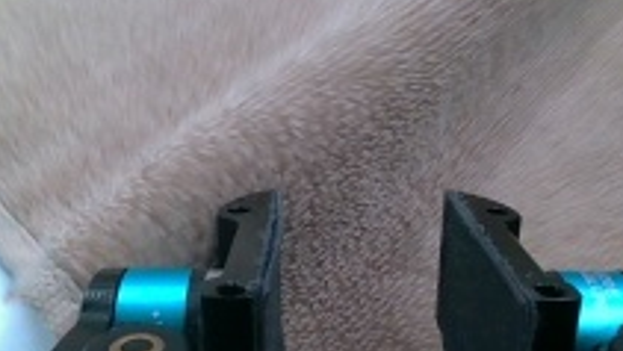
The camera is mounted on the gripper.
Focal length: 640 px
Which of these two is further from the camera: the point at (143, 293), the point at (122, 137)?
point at (122, 137)

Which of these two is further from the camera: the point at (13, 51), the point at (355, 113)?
point at (13, 51)

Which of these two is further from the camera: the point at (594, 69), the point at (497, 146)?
point at (594, 69)

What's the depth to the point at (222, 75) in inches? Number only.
6.2

